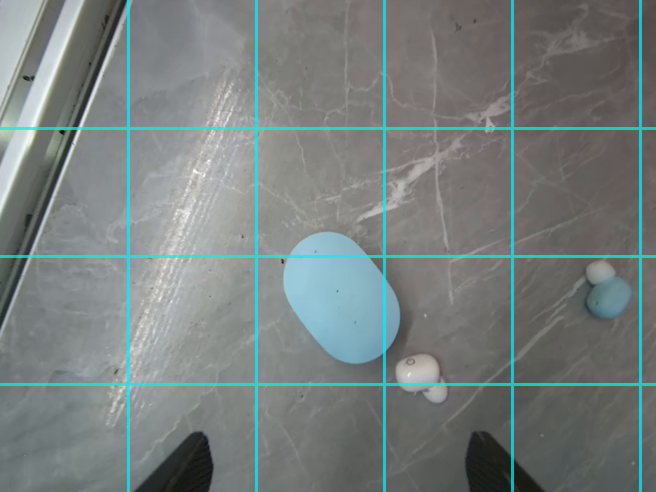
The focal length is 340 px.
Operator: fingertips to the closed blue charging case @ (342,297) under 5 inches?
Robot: yes
